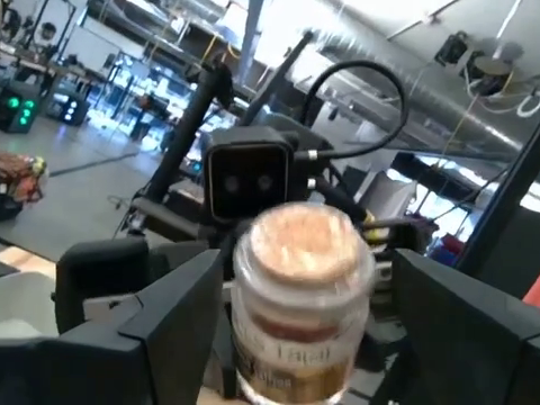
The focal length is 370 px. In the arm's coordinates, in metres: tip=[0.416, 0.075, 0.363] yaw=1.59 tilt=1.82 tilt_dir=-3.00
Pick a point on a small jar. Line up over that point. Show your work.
Small jar: pixel (305, 275)
Going straight down, the gripper lands at: (250, 372)
Gap right in the picture ≈ -0.003 m
Gap up in the picture ≈ -0.023 m, ignoring height (the point only appears above the landing spot because of the viewpoint)
Picture right, in the arm's axes = (cos(yaw), sin(yaw)) = (cos(1.59), sin(1.59)) = (-0.019, 1.000)
Picture up, in the arm's axes = (-sin(yaw), cos(yaw)) = (-1.000, -0.019)
Move = gap right × picture right + gap up × picture up = -0.003 × (-0.019, 1.000) + (-0.023) × (-1.000, -0.019) = (0.023, -0.003) m
Target = tip + move = (0.416, 0.075) + (0.023, -0.003) = (0.439, 0.072) m
Length of the move = √(0.023² + (-0.003)²) = 0.023 m
Lined up before the move (within 0.02 m)? 0.023 ≥ 0.02, so no
